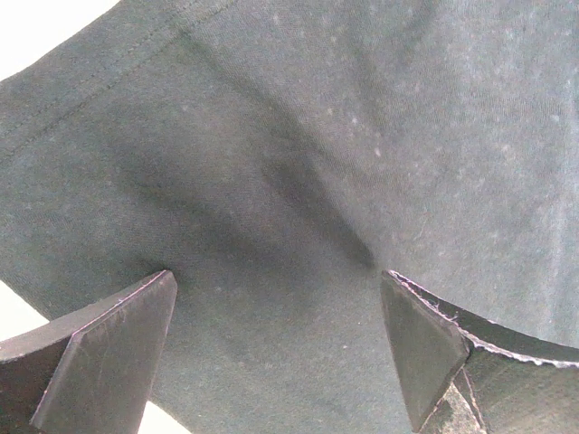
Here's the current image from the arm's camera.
Estimate, in the real 3D scene, the distance from the spot at column 142, row 323 to the spot at column 49, row 337. In m, please.
0.037 m
how far away is the spot at column 49, row 337 from the camera in this shot
In m, please.
0.079 m
Is it the spot at column 237, row 400 or the spot at column 142, row 323 that's closer to the camera?
the spot at column 142, row 323
What's the camera depth reading for the spot at column 525, row 236 (m)?
0.174 m
What's the camera depth reading for the spot at column 384, row 121 (m)?
0.144 m
